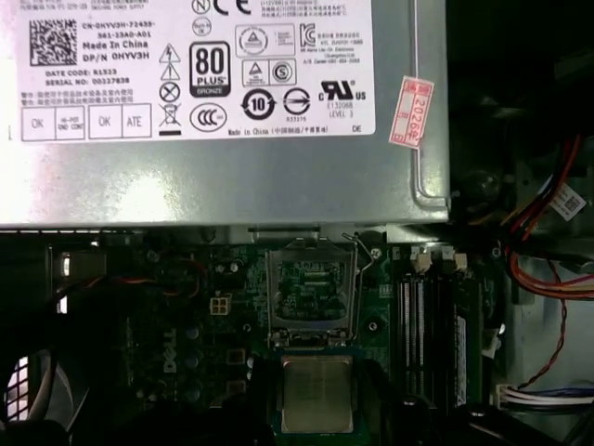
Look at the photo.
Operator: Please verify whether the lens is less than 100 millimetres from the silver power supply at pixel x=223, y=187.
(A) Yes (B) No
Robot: A
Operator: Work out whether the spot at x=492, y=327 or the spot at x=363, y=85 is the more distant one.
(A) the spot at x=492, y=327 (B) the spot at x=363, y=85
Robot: A
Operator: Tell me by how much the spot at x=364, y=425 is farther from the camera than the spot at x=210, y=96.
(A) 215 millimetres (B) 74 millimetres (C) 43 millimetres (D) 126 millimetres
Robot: B
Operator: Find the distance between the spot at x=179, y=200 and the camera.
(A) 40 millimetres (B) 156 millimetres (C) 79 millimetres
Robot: C
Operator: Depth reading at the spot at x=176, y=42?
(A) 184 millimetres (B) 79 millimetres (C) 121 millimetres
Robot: B
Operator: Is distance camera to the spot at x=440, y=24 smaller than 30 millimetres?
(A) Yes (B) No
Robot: B
